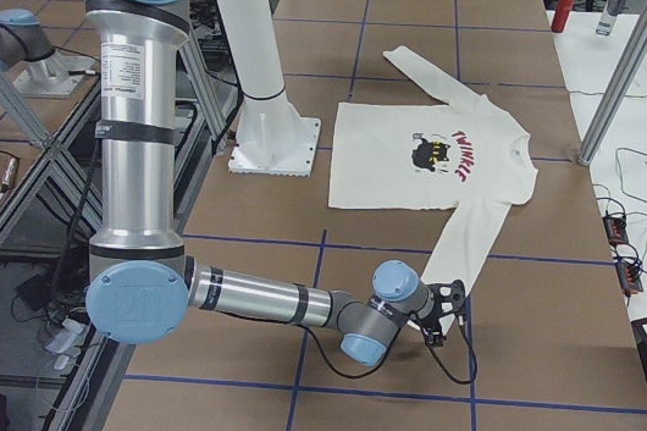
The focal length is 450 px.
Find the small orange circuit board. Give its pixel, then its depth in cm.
(614, 225), 138.7 cm
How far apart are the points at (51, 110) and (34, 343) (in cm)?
95.1
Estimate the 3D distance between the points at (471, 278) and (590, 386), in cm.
37.6
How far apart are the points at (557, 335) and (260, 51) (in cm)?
103.4
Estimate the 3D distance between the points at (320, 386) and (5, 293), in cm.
181.7
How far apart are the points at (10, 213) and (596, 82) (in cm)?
217.8
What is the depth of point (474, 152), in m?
1.468
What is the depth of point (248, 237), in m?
1.270
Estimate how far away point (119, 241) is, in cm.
57.1
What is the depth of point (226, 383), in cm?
102.9
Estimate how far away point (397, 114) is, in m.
1.586
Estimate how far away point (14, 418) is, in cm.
169.2
